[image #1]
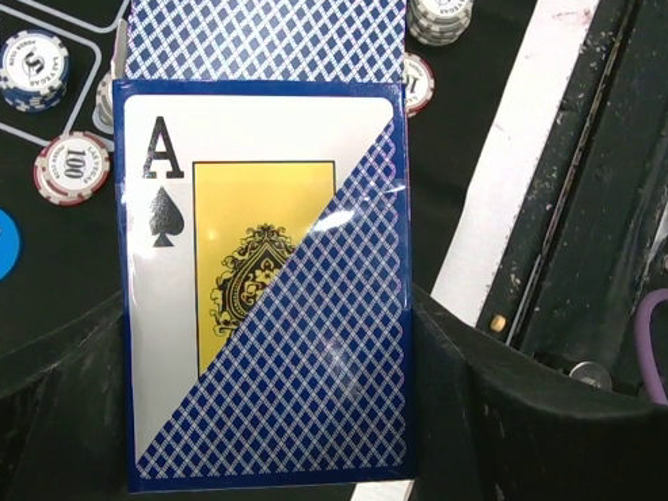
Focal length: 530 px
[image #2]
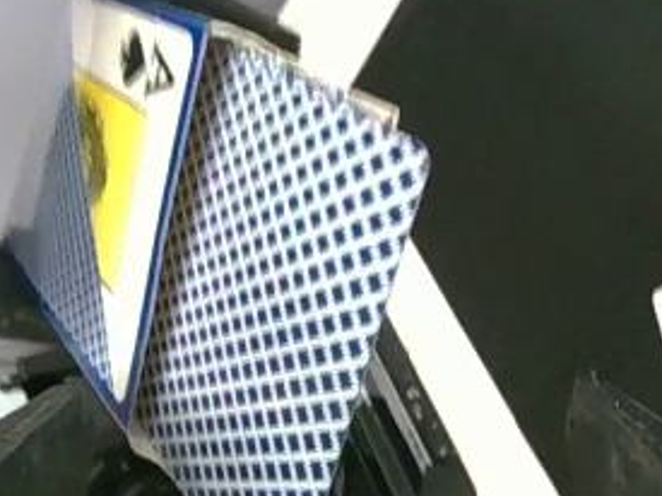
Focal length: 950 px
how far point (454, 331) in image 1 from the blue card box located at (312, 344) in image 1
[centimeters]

2.9 cm

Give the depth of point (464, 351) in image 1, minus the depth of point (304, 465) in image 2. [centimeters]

-2.6 cm

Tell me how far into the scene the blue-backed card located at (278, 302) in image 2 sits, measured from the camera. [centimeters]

12.2 cm

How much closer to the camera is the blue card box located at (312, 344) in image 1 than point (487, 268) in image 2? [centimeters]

28.3 cm

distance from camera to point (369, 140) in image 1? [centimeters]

11.3 cm

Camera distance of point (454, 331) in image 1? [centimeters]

10.0 cm

